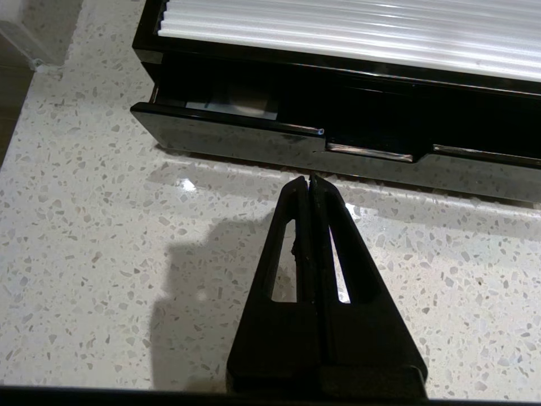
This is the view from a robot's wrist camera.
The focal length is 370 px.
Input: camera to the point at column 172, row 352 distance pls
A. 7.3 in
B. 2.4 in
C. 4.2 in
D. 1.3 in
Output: A.
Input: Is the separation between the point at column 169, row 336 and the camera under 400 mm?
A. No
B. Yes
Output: B.
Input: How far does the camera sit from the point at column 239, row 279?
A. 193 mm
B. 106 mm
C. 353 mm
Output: A.
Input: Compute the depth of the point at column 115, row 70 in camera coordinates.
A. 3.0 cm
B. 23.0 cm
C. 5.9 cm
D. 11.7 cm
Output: B.
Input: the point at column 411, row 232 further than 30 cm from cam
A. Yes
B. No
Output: B.
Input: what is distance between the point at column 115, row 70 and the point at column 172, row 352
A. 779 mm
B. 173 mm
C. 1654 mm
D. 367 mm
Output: B.
